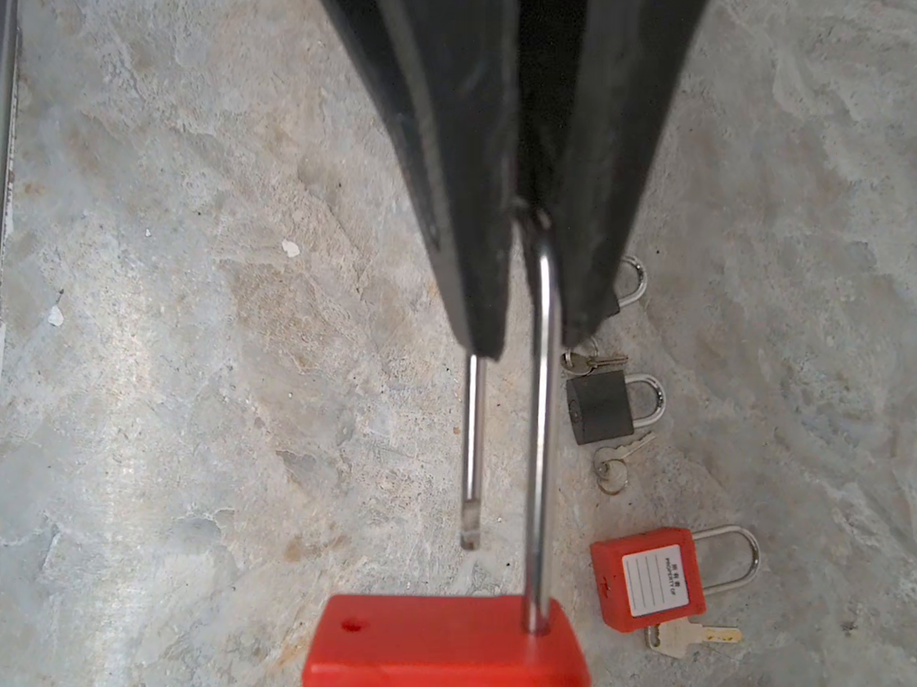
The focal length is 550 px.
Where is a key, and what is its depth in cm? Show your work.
Position in the image: (670, 635)
Endpoints: (648, 646), (723, 627)
Size in pixels = sqrt((723 - 648)**2 + (646 - 627)**2) = 77 px
True size ~ 4.2 cm
Depth = focal length * true size / size in pixels = 550 * 4.2 / 77 = 30.0 cm
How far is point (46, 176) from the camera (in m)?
0.260
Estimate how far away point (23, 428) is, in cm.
25.0
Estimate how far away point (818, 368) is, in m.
0.311
